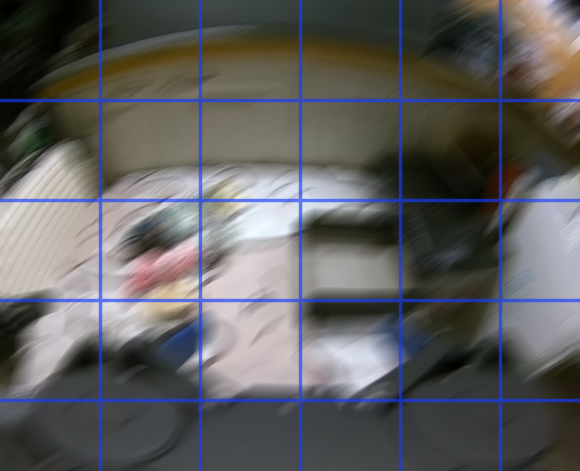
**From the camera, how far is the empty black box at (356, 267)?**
49.3 centimeters.

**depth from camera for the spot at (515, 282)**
Roughly 40.6 centimeters from the viewpoint.

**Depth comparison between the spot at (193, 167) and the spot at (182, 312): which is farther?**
It would be the spot at (193, 167).

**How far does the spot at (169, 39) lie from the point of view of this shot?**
The depth is 37.8 centimeters.

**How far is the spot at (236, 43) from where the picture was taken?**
Looks like 41.0 centimeters.

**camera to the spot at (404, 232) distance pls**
Roughly 48.1 centimeters.

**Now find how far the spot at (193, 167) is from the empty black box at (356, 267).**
50.5 centimeters or so.

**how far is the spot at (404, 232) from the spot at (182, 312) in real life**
My estimate is 41.4 centimeters.

